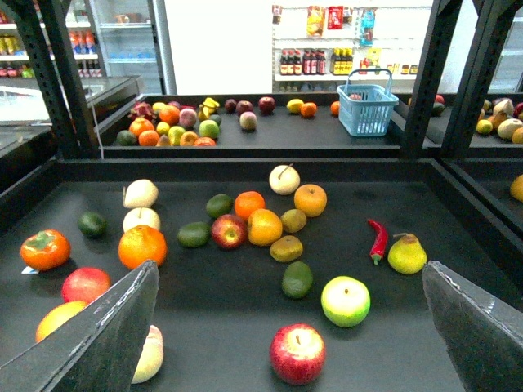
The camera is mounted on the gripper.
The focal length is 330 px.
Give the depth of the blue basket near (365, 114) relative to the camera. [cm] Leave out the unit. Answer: 130.5
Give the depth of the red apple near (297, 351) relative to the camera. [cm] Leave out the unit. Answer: 45.7
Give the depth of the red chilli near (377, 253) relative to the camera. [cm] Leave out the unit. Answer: 69.9
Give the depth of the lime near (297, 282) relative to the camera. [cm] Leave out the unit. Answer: 60.6
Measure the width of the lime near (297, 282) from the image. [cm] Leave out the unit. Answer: 5.5
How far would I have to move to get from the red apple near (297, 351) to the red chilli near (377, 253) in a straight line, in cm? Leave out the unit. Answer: 32.9
